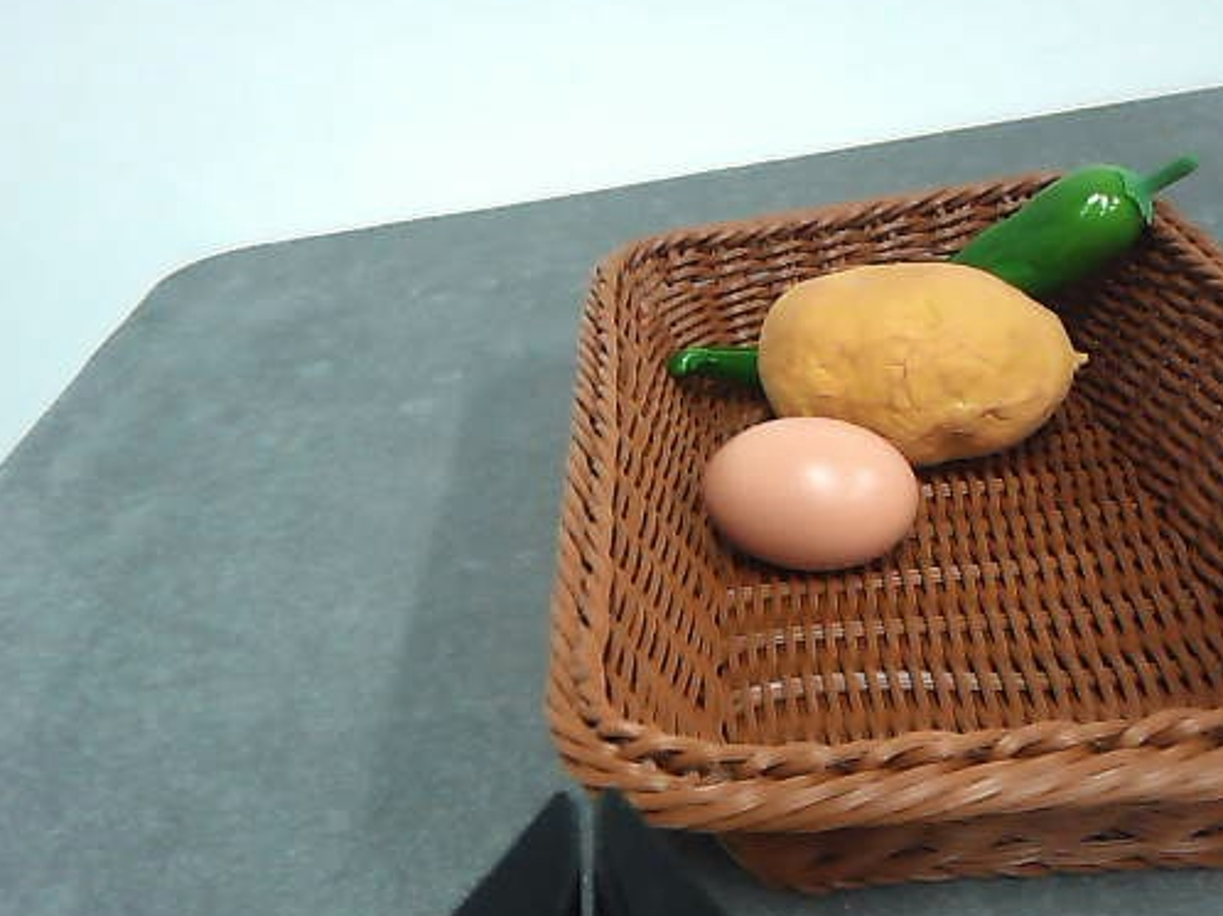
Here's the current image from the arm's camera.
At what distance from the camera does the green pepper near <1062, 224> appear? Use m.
0.362 m
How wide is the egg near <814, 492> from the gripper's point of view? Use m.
0.059 m
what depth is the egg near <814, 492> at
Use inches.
11.8 in
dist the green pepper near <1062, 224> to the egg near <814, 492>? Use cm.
14.3 cm
